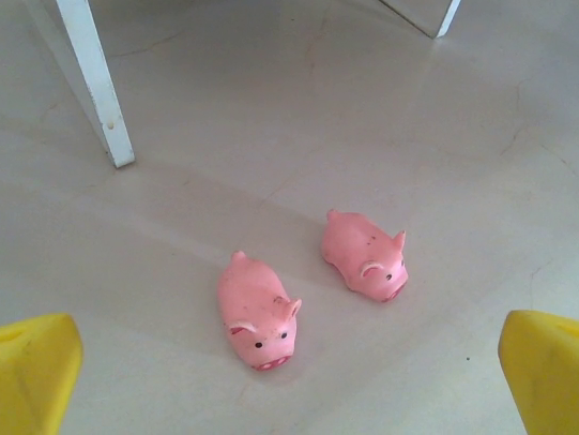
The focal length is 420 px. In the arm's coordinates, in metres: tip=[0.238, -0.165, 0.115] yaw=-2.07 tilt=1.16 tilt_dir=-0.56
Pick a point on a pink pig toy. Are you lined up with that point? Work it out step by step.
Pink pig toy: at (258, 312)
Where the gripper would land if lowered straight down: (260, 424)
Error right in the image ≈ -0.004 m
Error up in the image ≈ 0.037 m
Image right, in the arm's axes = (cos(yaw), sin(yaw)) = (cos(-2.07), sin(-2.07)) = (-0.479, -0.878)
Image up, in the arm's axes = (-sin(yaw), cos(yaw)) = (0.878, -0.479)
Move = error right * image right + error up * image up = -0.004 * (-0.479, -0.878) + 0.037 * (0.878, -0.479) = (0.034, -0.014) m
New position = tip + move = (0.238, -0.165) + (0.034, -0.014) = (0.272, -0.179) m
Distance to move = sqrt(0.034^2 + (-0.014)^2) = 0.037 m
Lined up (within 0.02 m)? 0.037 >= 0.02, so no
